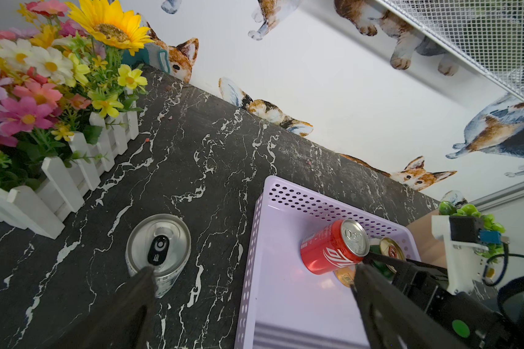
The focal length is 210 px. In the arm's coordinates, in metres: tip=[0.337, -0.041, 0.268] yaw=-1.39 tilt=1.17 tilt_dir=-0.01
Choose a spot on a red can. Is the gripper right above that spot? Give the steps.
Red can: at (337, 247)
Where the gripper would land: (183, 313)
Error right in the image: about 0.202 m
Error up in the image: about 0.078 m
Image right, in the arm's axes = (cos(yaw), sin(yaw)) = (cos(-1.39), sin(-1.39)) = (0.180, -0.984)
Image up, in the arm's axes = (-sin(yaw), cos(yaw)) = (0.984, 0.180)
Move = error right * image right + error up * image up = 0.202 * (0.180, -0.984) + 0.078 * (0.984, 0.180) = (0.113, -0.185) m
New position = tip + move = (0.337, -0.041) + (0.113, -0.185) = (0.450, -0.226) m
Length of the move = sqrt(0.113^2 + (-0.185)^2) = 0.217 m
Lined up (within 0.02 m)? 0.217 >= 0.02, so no
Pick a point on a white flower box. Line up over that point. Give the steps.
White flower box: at (38, 209)
Where the gripper would land: (183, 313)
Error right in the image: about -0.180 m
Error up in the image: about 0.081 m
Image right, in the arm's axes = (cos(yaw), sin(yaw)) = (cos(-1.39), sin(-1.39)) = (0.180, -0.984)
Image up, in the arm's axes = (-sin(yaw), cos(yaw)) = (0.984, 0.180)
Move = error right * image right + error up * image up = -0.180 * (0.180, -0.984) + 0.081 * (0.984, 0.180) = (0.047, 0.192) m
New position = tip + move = (0.337, -0.041) + (0.047, 0.192) = (0.384, 0.151) m
Length of the move = sqrt(0.047^2 + 0.192^2) = 0.198 m
Lined up before moving (within 0.02 m)? 0.198 >= 0.02, so no
